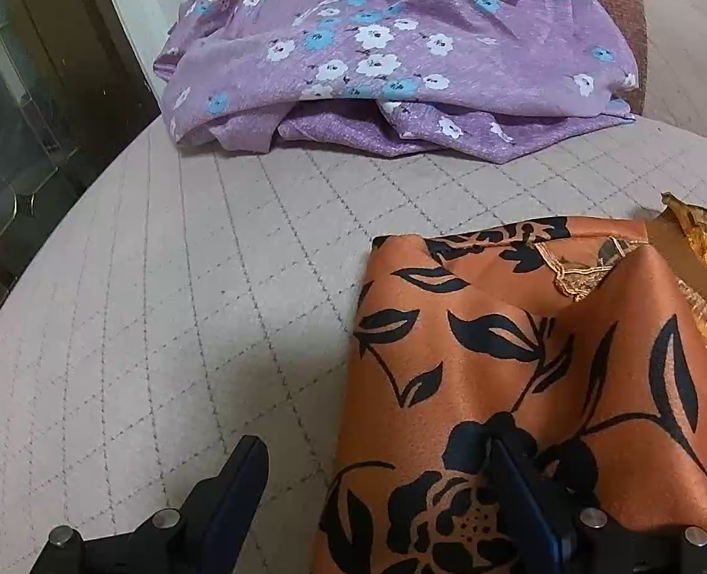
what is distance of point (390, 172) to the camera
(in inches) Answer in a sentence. Point (390, 172) lies at roughly 9.8 in from the camera.
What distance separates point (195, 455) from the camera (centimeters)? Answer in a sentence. From the viewpoint of this photo, point (195, 455) is 14.4 cm away.
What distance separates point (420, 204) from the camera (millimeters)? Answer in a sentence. Point (420, 204) appears at a camera distance of 222 mm.
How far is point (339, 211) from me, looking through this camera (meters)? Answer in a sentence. The z-distance from the camera to point (339, 211) is 0.231 m.
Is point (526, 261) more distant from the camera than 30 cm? no
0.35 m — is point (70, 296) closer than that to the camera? yes
